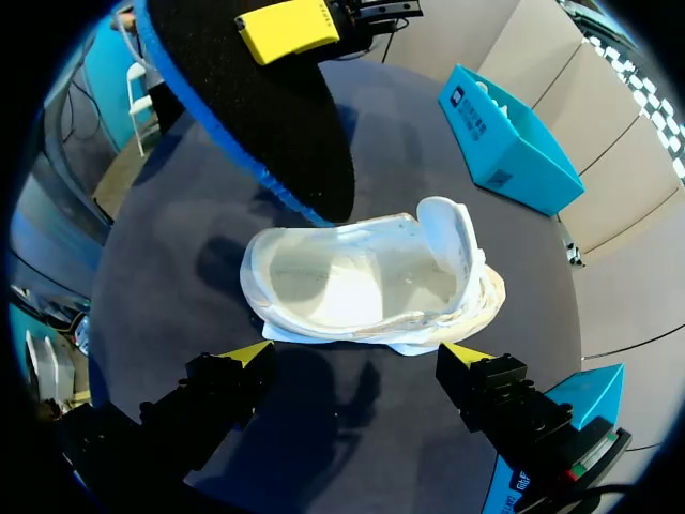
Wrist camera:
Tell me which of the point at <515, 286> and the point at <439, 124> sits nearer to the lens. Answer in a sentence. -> That's the point at <515, 286>.
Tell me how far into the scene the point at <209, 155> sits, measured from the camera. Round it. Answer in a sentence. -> The camera is 11 inches from the point at <209, 155>.
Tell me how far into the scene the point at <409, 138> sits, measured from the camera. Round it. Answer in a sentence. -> It's roughly 15 inches from the lens.
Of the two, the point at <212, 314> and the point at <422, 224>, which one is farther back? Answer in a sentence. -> The point at <212, 314> lies farther out.
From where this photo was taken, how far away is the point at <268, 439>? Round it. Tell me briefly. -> Maybe 7 inches.
